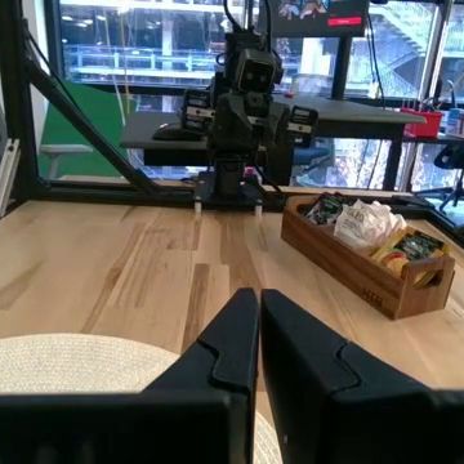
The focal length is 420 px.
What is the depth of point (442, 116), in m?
2.400
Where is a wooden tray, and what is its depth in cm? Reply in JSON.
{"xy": [404, 298], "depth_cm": 43.3}
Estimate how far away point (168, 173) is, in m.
1.029
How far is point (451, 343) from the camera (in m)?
0.411
